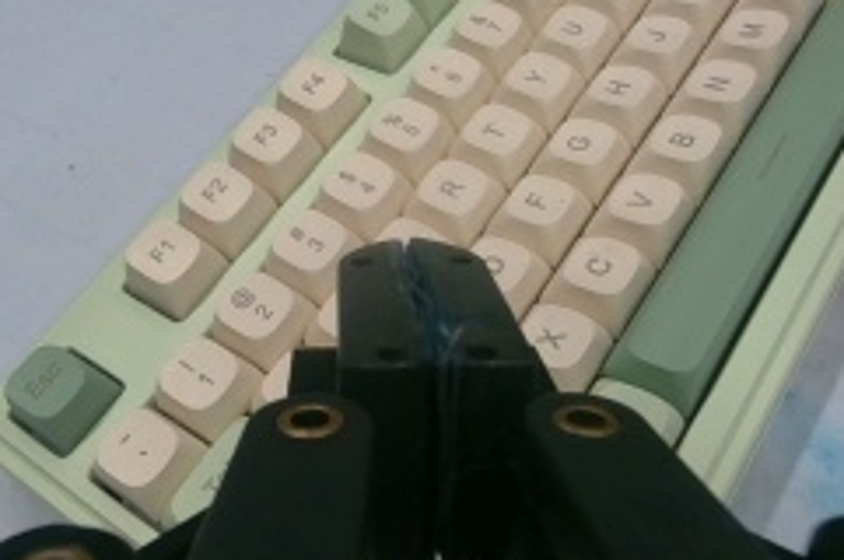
**Question:** What would you say the width of the green Esc key at 61,393 is in centimetres?
**Answer:** 2.0 cm.

**Question:** I want the one farther from the camera, the keyboard at 618,110 or the green space bar at 667,358.
**Answer:** The keyboard.

**Question:** What depth does the camera see the green Esc key at 61,393 at in centimetres?
**Answer:** 15.6 cm.

